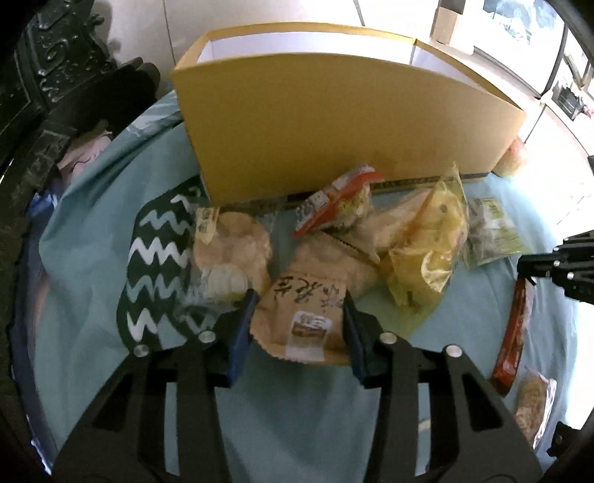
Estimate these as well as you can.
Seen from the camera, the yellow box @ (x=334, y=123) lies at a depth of 119 millimetres.
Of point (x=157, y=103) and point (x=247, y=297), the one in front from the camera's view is point (x=247, y=297).
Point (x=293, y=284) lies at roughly 115 millimetres from the camera.
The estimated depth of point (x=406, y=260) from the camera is 128 millimetres.
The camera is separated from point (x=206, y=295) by 132 millimetres.
